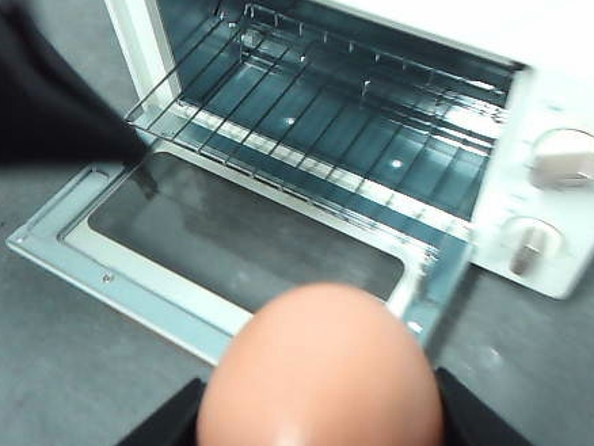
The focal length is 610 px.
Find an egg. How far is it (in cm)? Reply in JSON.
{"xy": [319, 431], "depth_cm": 8.7}
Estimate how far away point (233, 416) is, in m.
0.092
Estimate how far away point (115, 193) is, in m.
0.511
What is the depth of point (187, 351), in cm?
42.9
